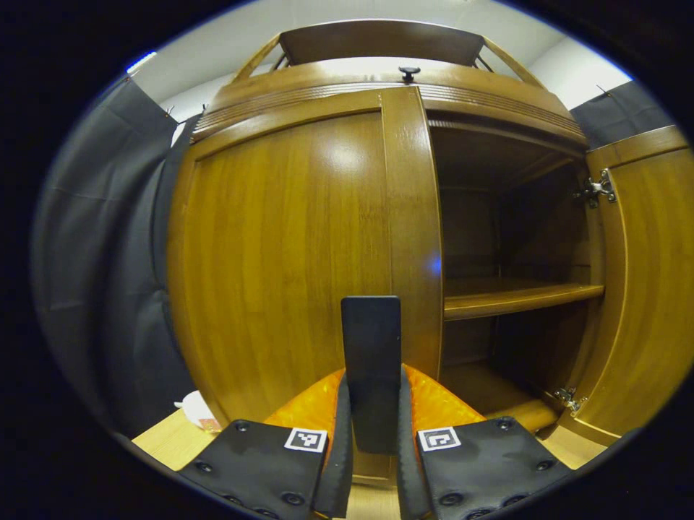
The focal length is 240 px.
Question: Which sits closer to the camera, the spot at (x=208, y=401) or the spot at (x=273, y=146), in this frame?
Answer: The spot at (x=273, y=146).

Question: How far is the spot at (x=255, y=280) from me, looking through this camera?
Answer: 19.0 centimeters.

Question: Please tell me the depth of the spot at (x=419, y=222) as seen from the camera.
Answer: 15.4 centimeters.

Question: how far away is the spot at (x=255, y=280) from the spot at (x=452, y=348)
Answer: 55.3 centimeters.

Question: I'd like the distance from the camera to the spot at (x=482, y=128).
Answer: 19.2 centimeters.

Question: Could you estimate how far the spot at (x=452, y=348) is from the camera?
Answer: 53.1 centimeters.

